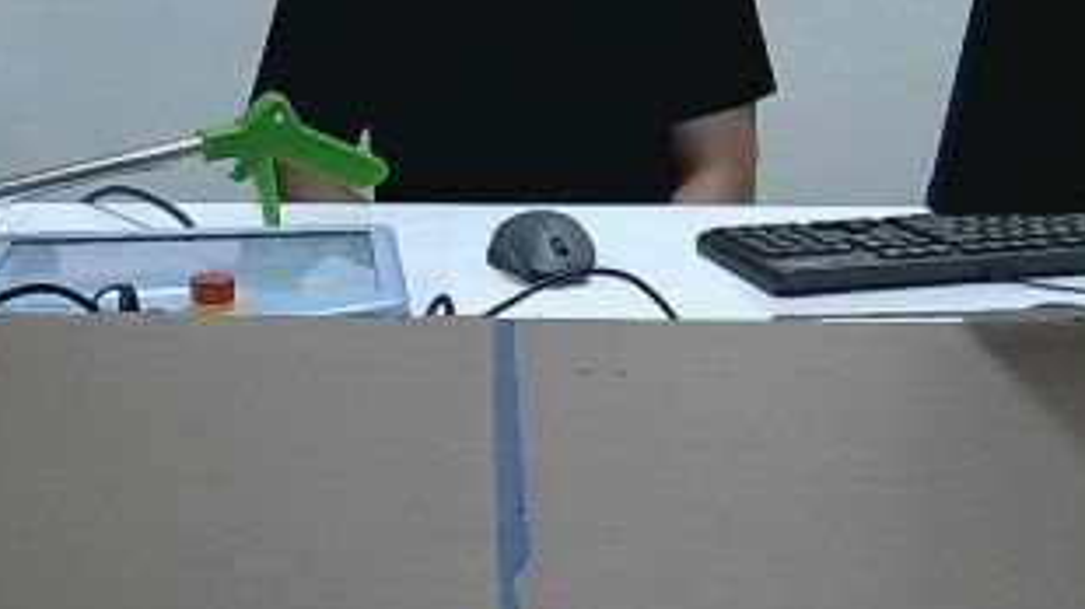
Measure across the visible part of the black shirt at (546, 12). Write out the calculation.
Physical size ≈ 49.8 cm
Edge pixels: (278, 12), (757, 12)
Apparent size = 757 - 278 = 479 px
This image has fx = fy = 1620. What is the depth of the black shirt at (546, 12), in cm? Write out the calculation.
Distance = focal length × physical size / apparent size = 1620 × 49.8 / 479 = 168.4 cm
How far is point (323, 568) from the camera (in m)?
0.501
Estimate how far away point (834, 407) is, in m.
0.632
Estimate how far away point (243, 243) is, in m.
1.173
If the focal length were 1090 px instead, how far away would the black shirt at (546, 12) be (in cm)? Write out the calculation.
Distance = focal length × physical size / apparent size = 1090 × 49.8 / 479 = 113.3 cm
